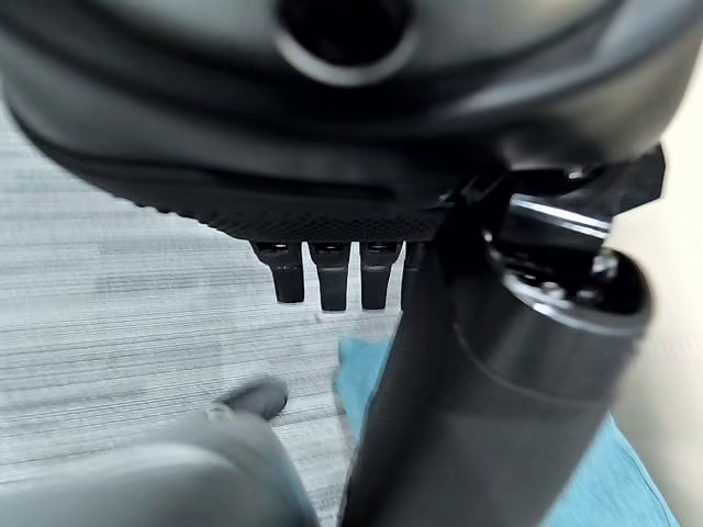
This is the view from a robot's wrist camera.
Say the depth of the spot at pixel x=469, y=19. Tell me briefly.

Close to 4.1cm.

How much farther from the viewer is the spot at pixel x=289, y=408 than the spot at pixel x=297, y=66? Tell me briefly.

Close to 52.6cm.

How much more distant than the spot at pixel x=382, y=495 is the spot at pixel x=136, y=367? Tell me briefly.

Roughly 44.7cm farther from the camera.

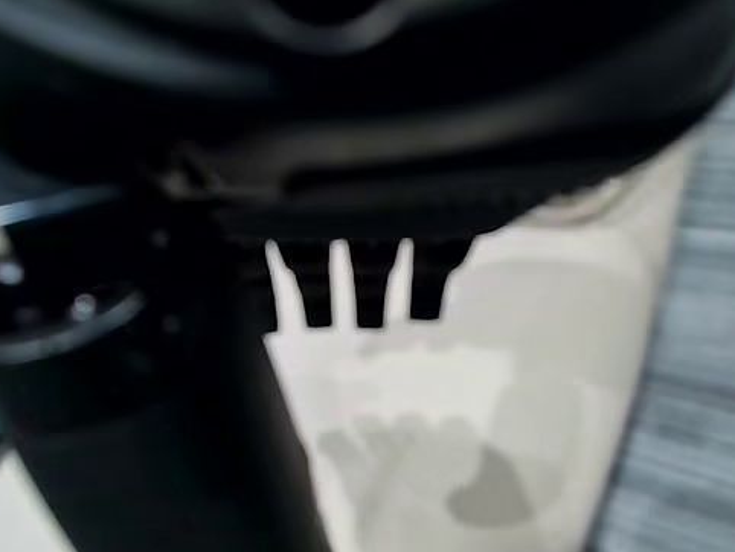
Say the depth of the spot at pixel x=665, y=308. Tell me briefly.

Close to 68.5cm.

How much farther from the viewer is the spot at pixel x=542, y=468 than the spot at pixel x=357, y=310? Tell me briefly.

Close to 10.4cm.

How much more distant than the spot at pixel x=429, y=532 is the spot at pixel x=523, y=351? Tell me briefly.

Roughly 3.8cm farther from the camera.

